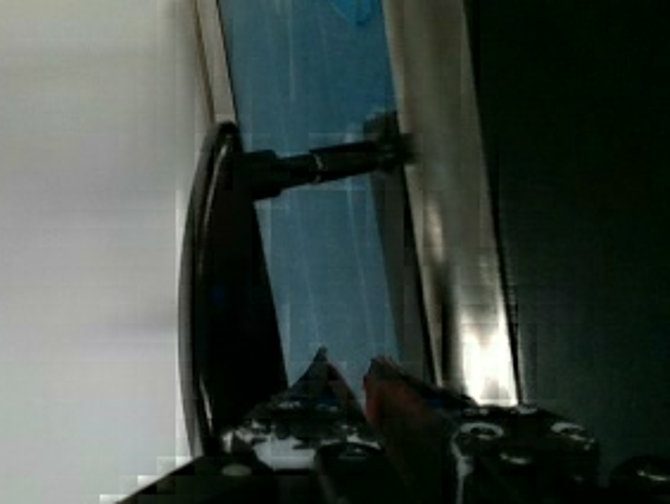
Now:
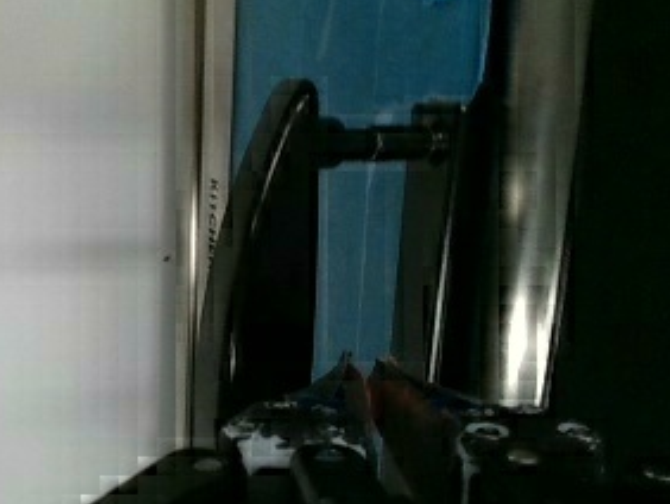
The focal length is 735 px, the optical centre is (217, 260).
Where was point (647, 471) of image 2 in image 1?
on the gripper
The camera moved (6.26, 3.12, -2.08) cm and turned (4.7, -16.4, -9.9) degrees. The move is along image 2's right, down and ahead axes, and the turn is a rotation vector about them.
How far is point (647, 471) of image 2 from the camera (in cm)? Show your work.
Match in image 1: it moves with the camera, so can't triangulate
Depth by eye ≈ 11.1 cm
